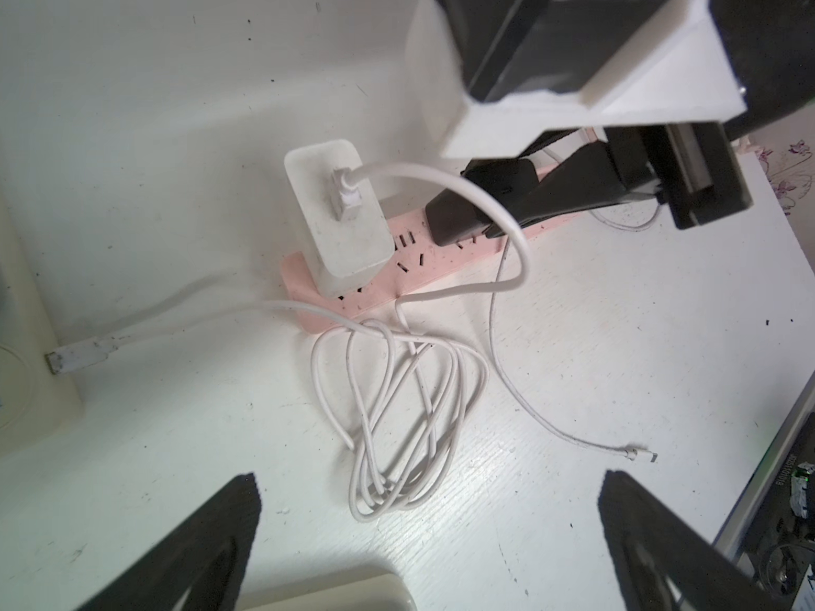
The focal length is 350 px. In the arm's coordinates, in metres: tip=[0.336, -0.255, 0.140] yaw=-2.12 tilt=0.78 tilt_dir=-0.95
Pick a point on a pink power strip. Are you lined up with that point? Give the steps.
Pink power strip: at (422, 263)
Spot straight below the gripper: (353, 431)
Error right in the image ≈ 0.033 m
Error up in the image ≈ 0.095 m
Image right, in the arm's axes = (cos(yaw), sin(yaw)) = (cos(-2.12), sin(-2.12)) = (-0.522, -0.853)
Image up, in the arm's axes = (-sin(yaw), cos(yaw)) = (0.853, -0.522)
Move = error right * image right + error up * image up = 0.033 * (-0.522, -0.853) + 0.095 * (0.853, -0.522) = (0.064, -0.078) m
Goal = tip + move = (0.336, -0.255) + (0.064, -0.078) = (0.400, -0.333) m
Distance to move = sqrt(0.064^2 + (-0.078)^2) = 0.101 m
Lined up (within 0.02 m)? 0.101 >= 0.02, so no
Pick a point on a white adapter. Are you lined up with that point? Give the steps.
White adapter: at (342, 230)
Spot straight below the gripper: (353, 431)
Error right in the image ≈ -0.024 m
Error up in the image ≈ 0.085 m
Image right, in the arm's axes = (cos(yaw), sin(yaw)) = (cos(-2.12), sin(-2.12)) = (-0.522, -0.853)
Image up, in the arm's axes = (-sin(yaw), cos(yaw)) = (0.853, -0.522)
Move = error right * image right + error up * image up = -0.024 * (-0.522, -0.853) + 0.085 * (0.853, -0.522) = (0.085, -0.024) m
Goal = tip + move = (0.336, -0.255) + (0.085, -0.024) = (0.421, -0.279) m
Distance to move = sqrt(0.085^2 + (-0.024)^2) = 0.088 m
Lined up (within 0.02 m)? 0.088 >= 0.02, so no
